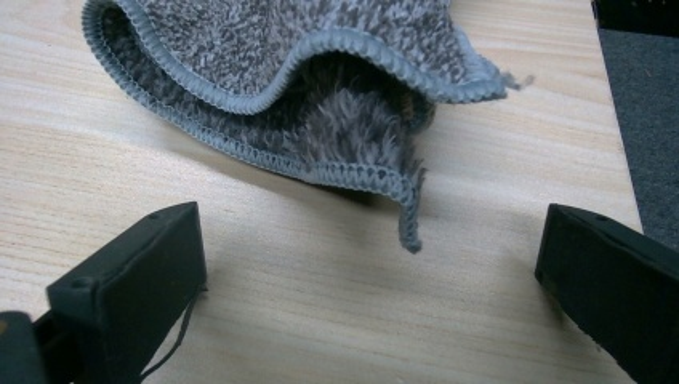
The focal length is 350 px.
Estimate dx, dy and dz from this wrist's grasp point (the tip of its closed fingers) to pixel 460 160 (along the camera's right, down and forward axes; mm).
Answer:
(31, -17, 3)

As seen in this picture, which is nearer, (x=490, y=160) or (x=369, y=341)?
(x=369, y=341)

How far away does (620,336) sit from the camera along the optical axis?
0.064 meters

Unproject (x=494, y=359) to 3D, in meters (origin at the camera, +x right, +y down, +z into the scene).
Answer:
(0.039, 0.043, 0.088)

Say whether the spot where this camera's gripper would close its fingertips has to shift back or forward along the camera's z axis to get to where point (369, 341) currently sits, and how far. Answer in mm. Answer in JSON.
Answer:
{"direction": "back", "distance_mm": 23}

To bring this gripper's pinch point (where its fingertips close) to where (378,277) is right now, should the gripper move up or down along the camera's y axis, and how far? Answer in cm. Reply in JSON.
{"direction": "down", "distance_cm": 1.8}

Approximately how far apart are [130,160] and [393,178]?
0.094 metres

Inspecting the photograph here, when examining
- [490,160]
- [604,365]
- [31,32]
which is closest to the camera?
[604,365]

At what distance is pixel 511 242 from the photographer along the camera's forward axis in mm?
102

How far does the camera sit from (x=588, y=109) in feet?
0.411

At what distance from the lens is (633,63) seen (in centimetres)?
92.3

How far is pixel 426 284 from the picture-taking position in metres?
0.097

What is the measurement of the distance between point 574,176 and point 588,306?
2.21 inches

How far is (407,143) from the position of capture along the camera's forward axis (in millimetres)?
70

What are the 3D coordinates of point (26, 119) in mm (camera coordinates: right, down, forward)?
(-111, -26, 123)

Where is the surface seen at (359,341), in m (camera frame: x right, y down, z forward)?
(0.005, 0.039, 0.090)

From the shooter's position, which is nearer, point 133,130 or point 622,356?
point 622,356

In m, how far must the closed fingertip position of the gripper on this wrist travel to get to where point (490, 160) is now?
0.045

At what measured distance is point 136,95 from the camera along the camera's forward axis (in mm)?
107

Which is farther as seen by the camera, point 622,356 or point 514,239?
point 514,239

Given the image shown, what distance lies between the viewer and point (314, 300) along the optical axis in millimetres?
95

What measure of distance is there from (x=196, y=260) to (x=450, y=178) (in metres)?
0.079

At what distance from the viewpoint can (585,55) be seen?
138 mm

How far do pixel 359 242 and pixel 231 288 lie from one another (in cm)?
3.8

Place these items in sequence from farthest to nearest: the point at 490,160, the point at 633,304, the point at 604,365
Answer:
the point at 490,160 → the point at 604,365 → the point at 633,304

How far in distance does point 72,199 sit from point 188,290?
0.209ft
